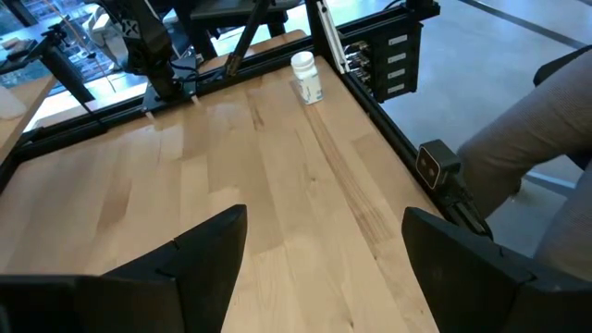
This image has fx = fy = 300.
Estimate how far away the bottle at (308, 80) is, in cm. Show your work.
Physical size: about 9.3 cm
Opposite edges: (299, 52), (315, 102)
Size in the image = sqrt((315 - 299)^2 + (102 - 52)^2) = 52 px
Distance from the camera = focal length * physical size / size in the image = 300 * 9.3 / 52 = 53.7 cm
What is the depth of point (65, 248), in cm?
45.6
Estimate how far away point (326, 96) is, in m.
0.575
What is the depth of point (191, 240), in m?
0.077
